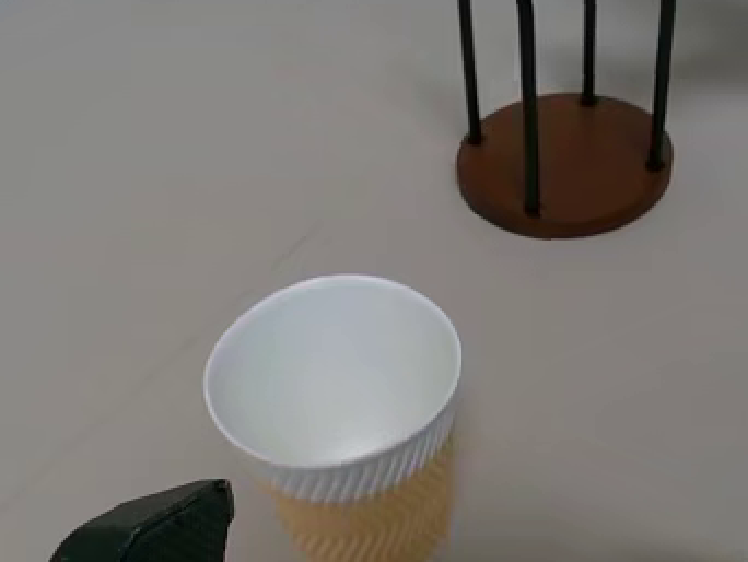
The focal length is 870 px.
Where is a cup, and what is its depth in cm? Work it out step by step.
Position in the image: (331, 383)
Edges: (278, 292), (444, 539)
Apparent size = √((444 - 278)² + (539 - 292)²) = 298 px
Physical size ≈ 9.2 cm
Depth = focal length · physical size / apparent size = 870 · 9.2 / 298 = 26.9 cm
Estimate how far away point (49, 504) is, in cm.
31.6
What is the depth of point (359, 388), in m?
0.259
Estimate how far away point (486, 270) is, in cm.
37.2
